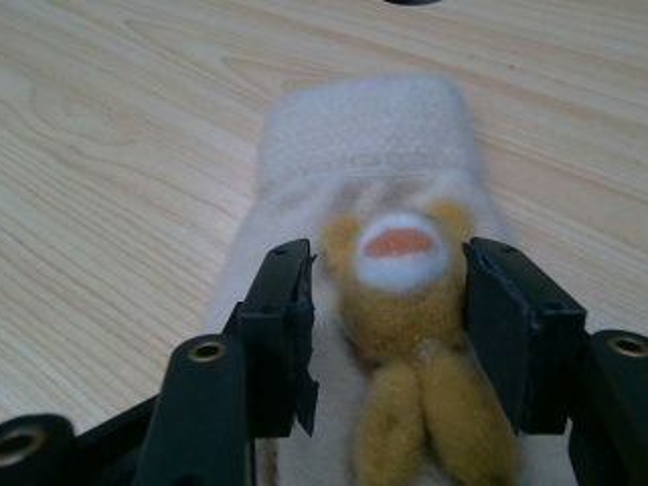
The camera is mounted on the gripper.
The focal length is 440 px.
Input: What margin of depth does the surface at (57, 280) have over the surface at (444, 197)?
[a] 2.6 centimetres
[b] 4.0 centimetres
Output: [a]
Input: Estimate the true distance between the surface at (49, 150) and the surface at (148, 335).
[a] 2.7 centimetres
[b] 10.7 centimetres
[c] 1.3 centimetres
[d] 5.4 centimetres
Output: [b]
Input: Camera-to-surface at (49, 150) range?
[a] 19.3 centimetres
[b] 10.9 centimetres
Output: [a]
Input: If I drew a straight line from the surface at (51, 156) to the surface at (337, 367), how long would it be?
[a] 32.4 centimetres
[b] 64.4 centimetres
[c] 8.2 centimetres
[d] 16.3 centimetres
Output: [d]
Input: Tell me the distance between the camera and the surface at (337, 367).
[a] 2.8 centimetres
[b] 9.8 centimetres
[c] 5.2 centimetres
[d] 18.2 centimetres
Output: [b]
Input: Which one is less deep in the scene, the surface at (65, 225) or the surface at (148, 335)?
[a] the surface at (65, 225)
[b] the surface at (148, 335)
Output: [b]
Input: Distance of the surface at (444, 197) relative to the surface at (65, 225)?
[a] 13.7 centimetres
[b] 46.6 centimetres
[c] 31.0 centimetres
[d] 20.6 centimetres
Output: [a]
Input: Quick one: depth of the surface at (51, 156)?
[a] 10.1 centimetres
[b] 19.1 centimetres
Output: [b]
